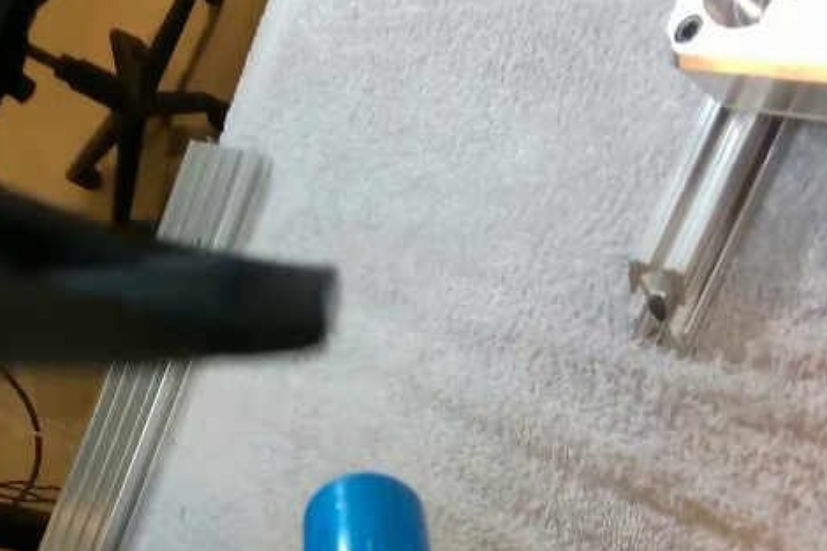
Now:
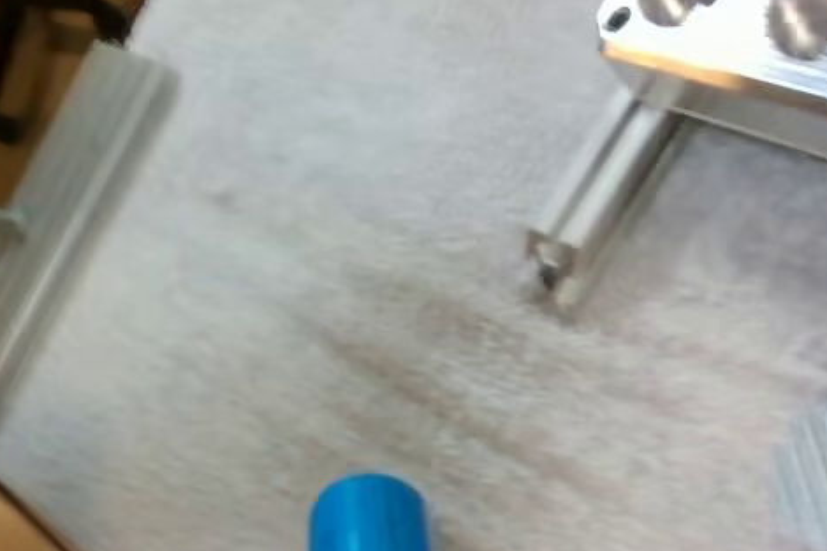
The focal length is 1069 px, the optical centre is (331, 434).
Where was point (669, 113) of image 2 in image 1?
[762, 117]
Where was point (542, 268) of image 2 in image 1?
[650, 299]
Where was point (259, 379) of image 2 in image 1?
[377, 451]
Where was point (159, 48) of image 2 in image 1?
[249, 137]
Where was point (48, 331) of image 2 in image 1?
[175, 428]
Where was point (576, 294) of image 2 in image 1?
[691, 322]
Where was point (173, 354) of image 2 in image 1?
[292, 436]
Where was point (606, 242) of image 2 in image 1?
[715, 262]
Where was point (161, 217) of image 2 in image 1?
hidden
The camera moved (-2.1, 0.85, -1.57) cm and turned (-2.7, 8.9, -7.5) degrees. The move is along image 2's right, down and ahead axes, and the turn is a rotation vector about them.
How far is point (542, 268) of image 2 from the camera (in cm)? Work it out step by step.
Same point in image 1: (650, 299)
Lens distortion: small
With the camera's turn undone = (650, 299) rotated by (2.7, -8.9, 7.5) degrees = (495, 284)
Disparity in x = 495 - 542 = -47 px
Pixels from centre = 495 - 331 = 164 px
Depth = (focal length * move right - pixels from centre * move ahead) / disparity = (1069 * (-2.1) - 164 * (-1.57)) / (-47) = (-2244.9 - (-257.48)) / (-47) = -1987.42 / (-47) = 42.3 cm
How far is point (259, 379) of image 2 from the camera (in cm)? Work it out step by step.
Same point in image 1: (377, 451)
Lens distortion: small
With the camera's turn undone = (377, 451) rotated by (2.7, -8.9, 7.5) degrees = (212, 396)
Disparity in x = 212 - 259 = -47 px
Pixels from centre = 212 - 331 = -119 px
Depth = (focal length * move right - pixels from centre * move ahead) / disparity = (1069 * (-2.1) - (-119) * (-1.57)) / (-47) = (-2244.9 - 186.83) / (-47) = -2431.73 / (-47) = 51.7 cm
